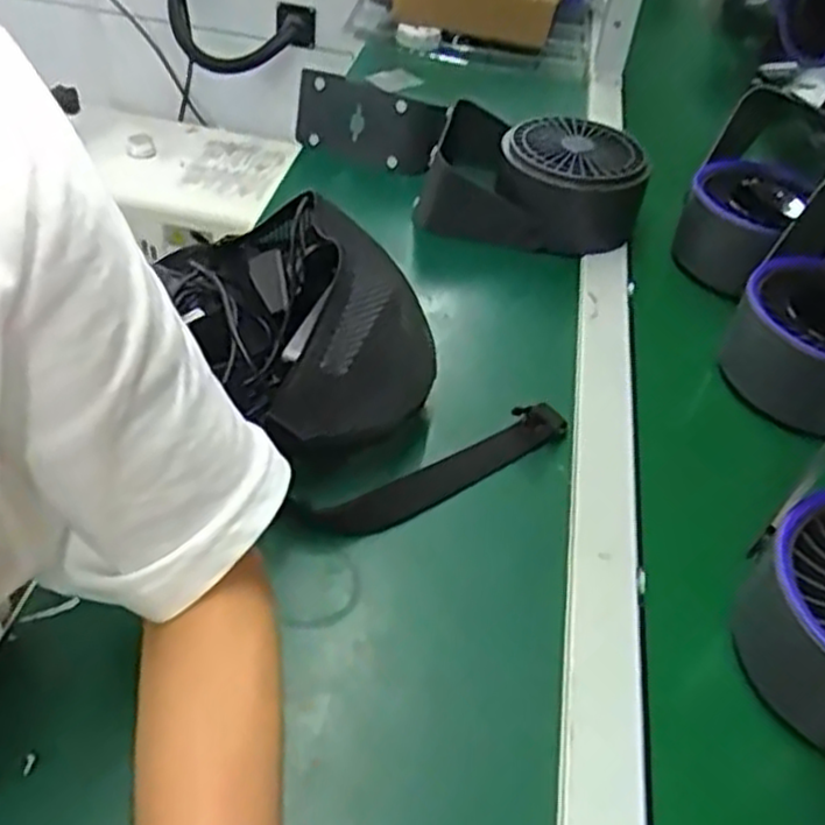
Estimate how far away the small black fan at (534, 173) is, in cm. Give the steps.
Opposite edges: (430, 160), (643, 198)
Physical span ≈ 20.4 cm
Span in the image = sqrt((643 - 430)^2 + (198 - 160)^2) = 216 px
Focal length ≈ 840 px
Depth = focal length * physical span / span in the image = 840 * 20.4 / 216 = 79.3 cm
